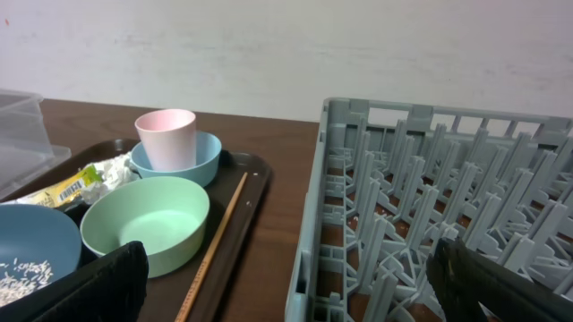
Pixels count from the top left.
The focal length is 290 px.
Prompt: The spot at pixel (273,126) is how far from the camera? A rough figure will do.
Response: 59 centimetres

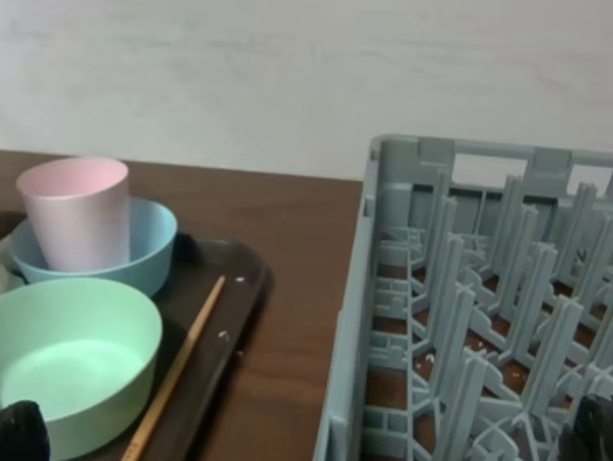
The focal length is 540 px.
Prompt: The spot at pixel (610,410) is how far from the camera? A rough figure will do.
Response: 9 centimetres

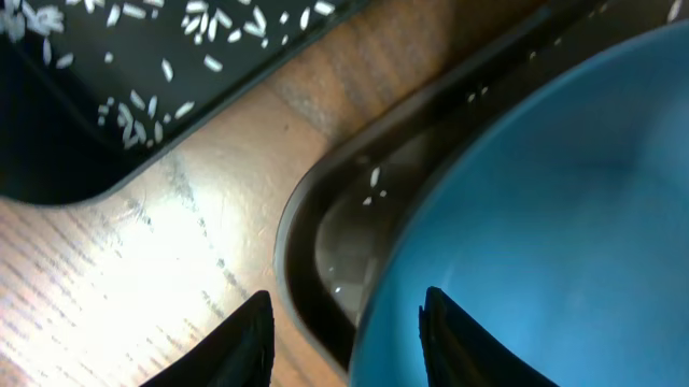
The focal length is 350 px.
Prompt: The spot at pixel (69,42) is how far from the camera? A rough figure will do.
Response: 11 centimetres

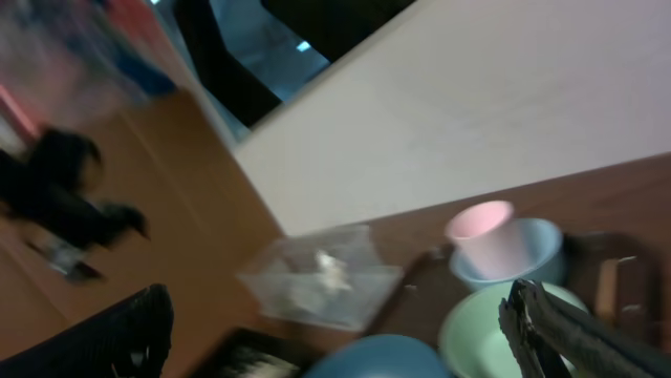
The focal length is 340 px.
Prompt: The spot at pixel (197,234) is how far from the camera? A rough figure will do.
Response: 102 centimetres

